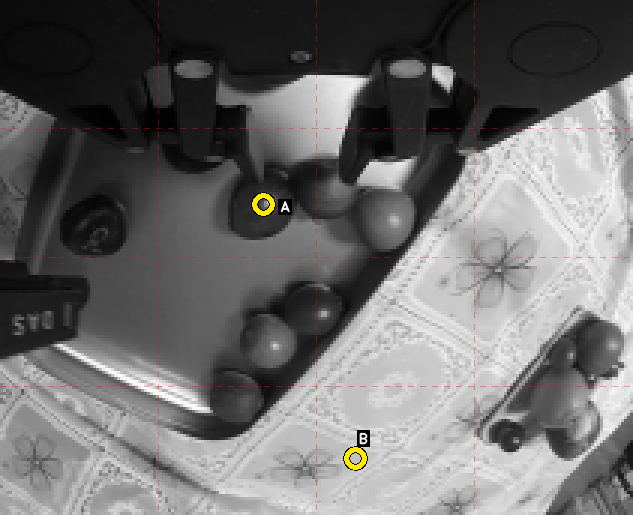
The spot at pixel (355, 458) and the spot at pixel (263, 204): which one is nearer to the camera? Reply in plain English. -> Comparing the spot at pixel (355, 458) with the spot at pixel (263, 204), the nearer to the camera is the spot at pixel (263, 204).
